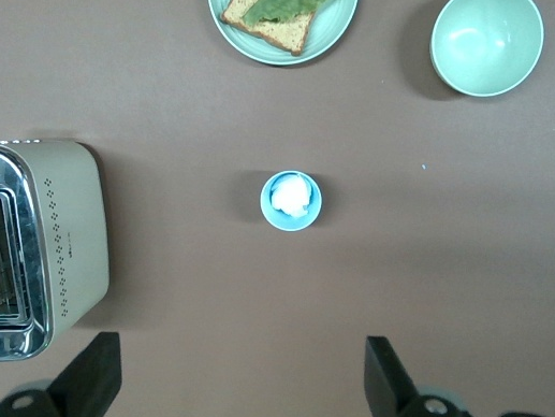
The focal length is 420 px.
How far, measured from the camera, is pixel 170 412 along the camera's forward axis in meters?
0.68

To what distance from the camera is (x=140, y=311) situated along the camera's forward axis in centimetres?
64.8

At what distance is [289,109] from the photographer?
1.923ft

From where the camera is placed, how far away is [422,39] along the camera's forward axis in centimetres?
56.3

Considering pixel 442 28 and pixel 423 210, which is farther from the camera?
pixel 423 210

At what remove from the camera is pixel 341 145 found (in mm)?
593

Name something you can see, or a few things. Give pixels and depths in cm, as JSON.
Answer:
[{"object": "grey-blue cup", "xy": [291, 200], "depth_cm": 57.5}]

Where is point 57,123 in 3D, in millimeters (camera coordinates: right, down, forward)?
(-323, -125, 598)

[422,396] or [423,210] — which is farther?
[423,210]

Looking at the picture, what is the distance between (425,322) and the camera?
636mm

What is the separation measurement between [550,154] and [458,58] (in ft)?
0.62

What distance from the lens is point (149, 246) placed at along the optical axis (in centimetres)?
62.8

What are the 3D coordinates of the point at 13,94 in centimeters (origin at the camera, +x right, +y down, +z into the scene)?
(-38.6, -16.7, 59.3)

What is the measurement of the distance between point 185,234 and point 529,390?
1.910 feet

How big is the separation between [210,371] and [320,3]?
0.56 meters

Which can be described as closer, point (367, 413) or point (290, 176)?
point (290, 176)

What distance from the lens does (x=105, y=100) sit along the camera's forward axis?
59.0 cm

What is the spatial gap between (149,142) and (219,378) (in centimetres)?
38.4
